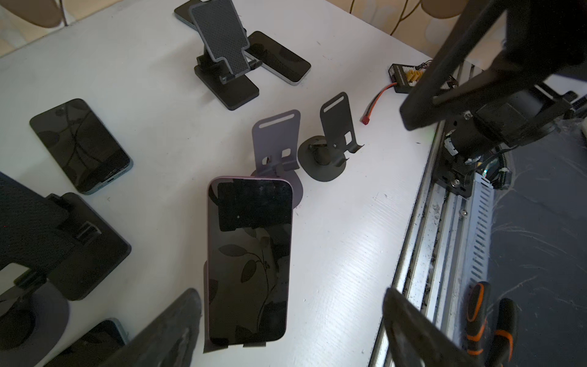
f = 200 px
**Question:** If the phone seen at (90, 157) swapped spots with whatever lies at the centre of the frame, would the centre item head left or right?
**Answer:** left

**Question:** Suppose a toy car drives from the phone straight to the photo's left side. Does it have to cross the middle of the photo?
**Answer:** no

